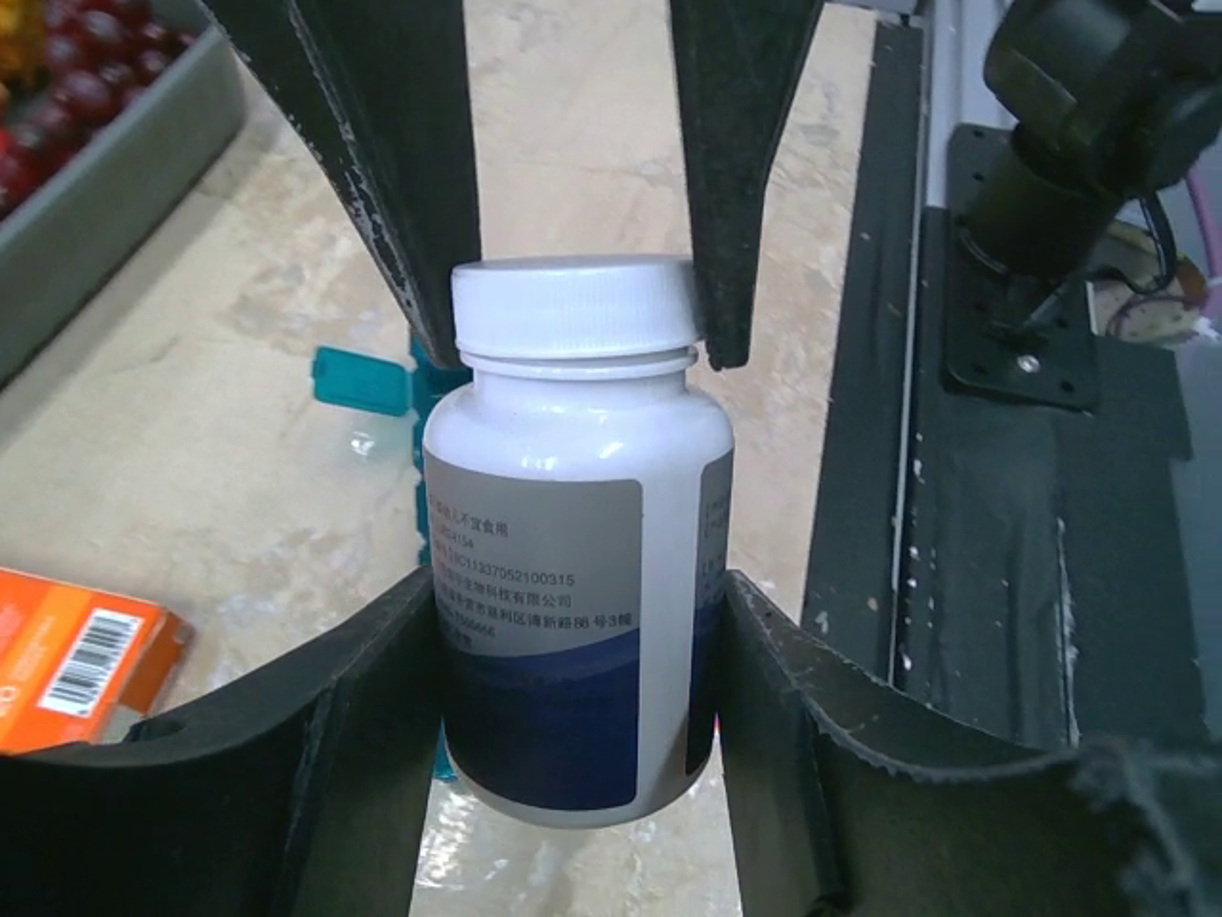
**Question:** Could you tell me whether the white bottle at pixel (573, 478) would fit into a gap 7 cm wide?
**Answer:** Yep

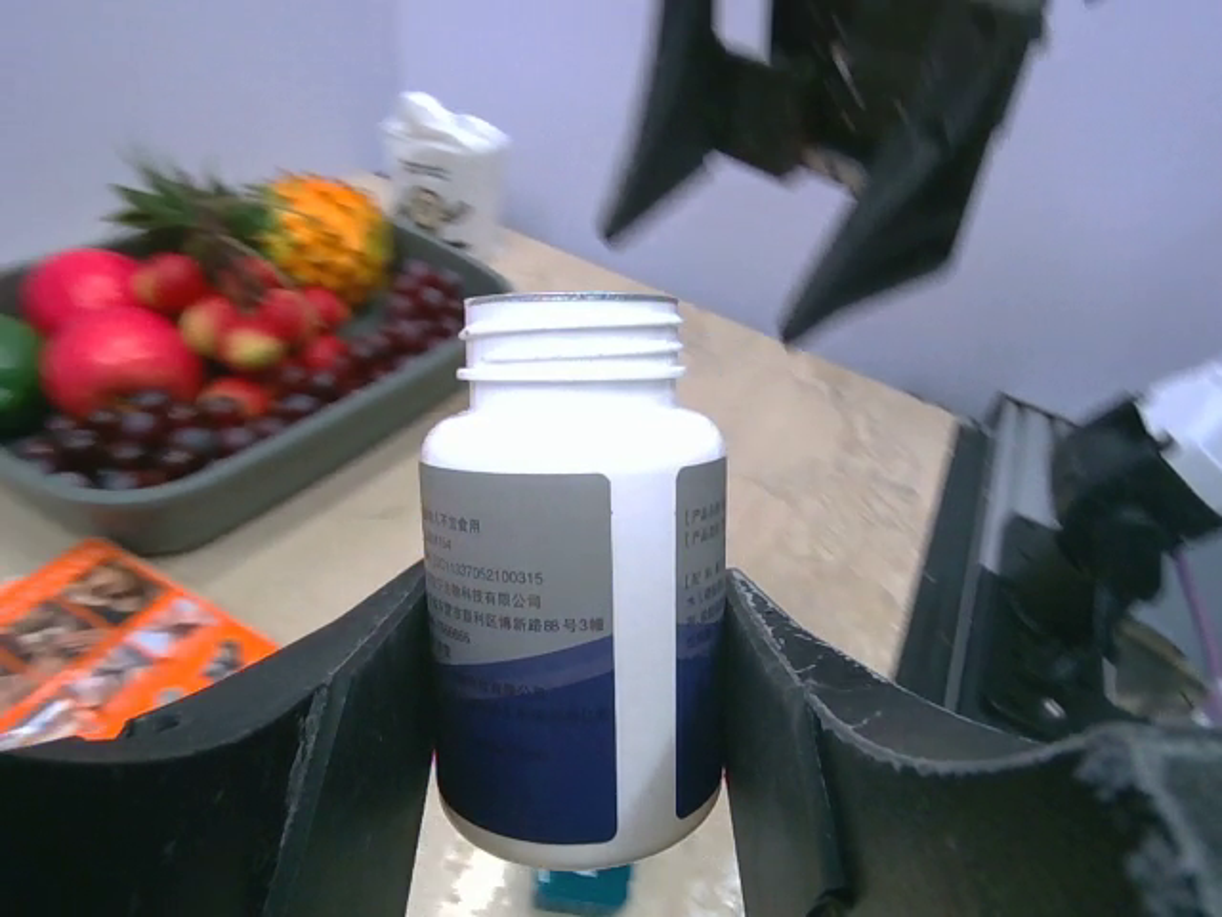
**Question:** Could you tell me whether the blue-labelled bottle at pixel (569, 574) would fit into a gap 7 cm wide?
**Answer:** Yep

